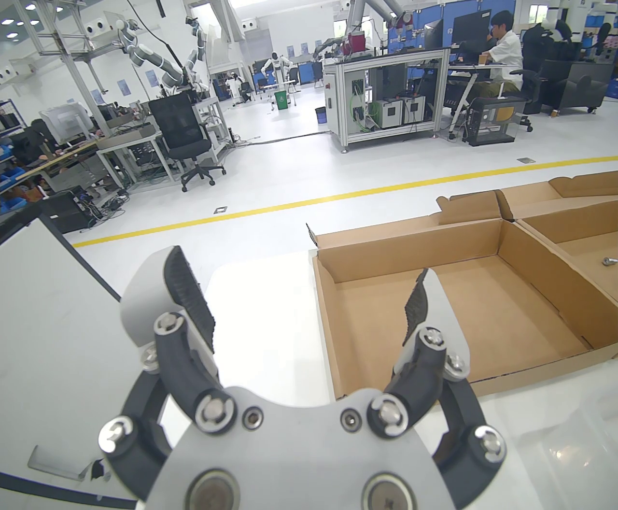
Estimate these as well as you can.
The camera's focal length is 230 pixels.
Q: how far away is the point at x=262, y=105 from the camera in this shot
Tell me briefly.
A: About 5.65 metres.
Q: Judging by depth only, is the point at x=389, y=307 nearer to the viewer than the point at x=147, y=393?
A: Nope.
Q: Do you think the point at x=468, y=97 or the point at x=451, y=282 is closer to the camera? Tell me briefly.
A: It looks like the point at x=451, y=282 is nearer.
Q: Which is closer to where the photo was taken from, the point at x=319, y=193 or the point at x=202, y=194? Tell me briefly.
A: Pretty sure it's the point at x=319, y=193.
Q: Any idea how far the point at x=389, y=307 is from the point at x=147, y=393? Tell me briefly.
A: The distance is about 0.33 metres.
